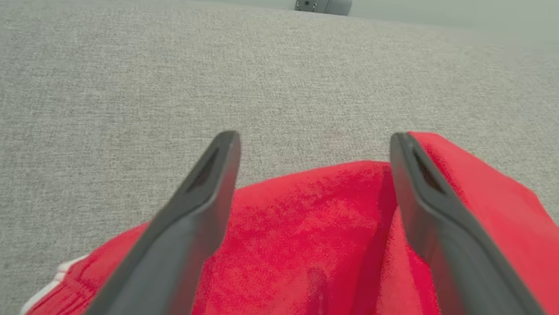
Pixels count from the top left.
Looking at pixel x=148, y=90 and pixel x=30, y=288, the camera sits closer to pixel x=30, y=288.
From where the picture was taken, pixel x=156, y=37 is about 26.2 centimeters away.
From the lens, pixel x=22, y=241 is about 16.1 centimeters away.
From the lens, pixel x=250, y=70 is about 25.7 centimeters away.
Pixel x=322, y=26 sits 33.2 centimeters from the camera.
By my estimate, pixel x=301, y=73 is 26.4 centimeters from the camera.
